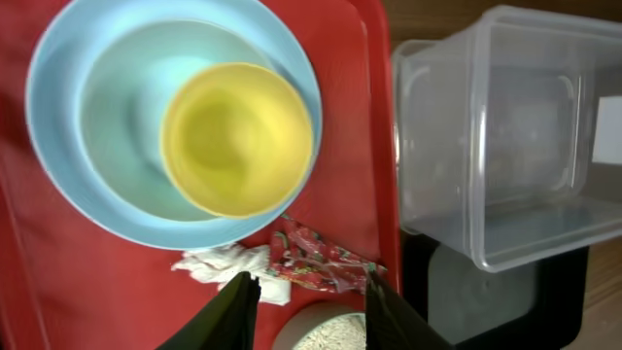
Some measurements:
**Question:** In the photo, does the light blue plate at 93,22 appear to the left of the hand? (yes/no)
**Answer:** Yes

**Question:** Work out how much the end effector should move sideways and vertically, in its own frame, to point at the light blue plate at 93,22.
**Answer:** It's 13.1 centimeters left and 7.2 centimeters up in the gripper's frame.

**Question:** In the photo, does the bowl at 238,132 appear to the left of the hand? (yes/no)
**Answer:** Yes

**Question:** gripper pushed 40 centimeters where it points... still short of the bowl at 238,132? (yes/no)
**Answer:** No

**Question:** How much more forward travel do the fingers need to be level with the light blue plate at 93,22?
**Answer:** Close to 13.9 centimeters.

